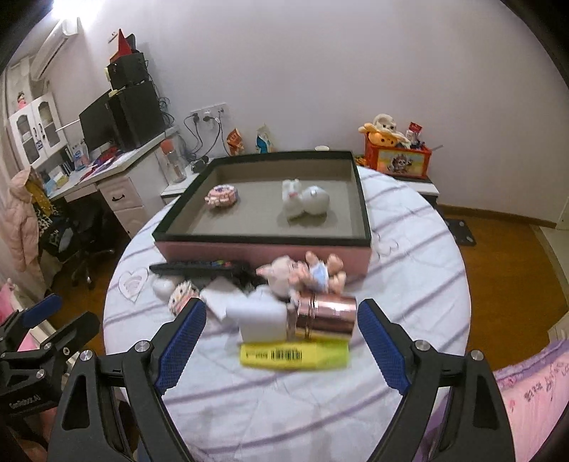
### I want to know how far the pink doll at pixel <301, 275> is from the camera. Use cm. Answer in a sentence.
It's about 20.0 centimetres away.

### Distance of the pink doll at pixel <301, 275> relative to the white box at pixel <261, 320> in cm? Tell me briefly.
Just about 5.5 centimetres.

### Depth estimate for the orange toy box at pixel <398, 160>, please. Use cm. Answer in a sentence.
It's 90.5 centimetres away.

### What's the minimum gripper opening that fits around the small block toy at pixel <222, 195> in cm? Tell me briefly.
6.1 centimetres, roughly.

### distance from camera to the yellow tube at pixel <294, 353> in cm? Answer in a sentence.
It's roughly 18.3 centimetres from the lens.

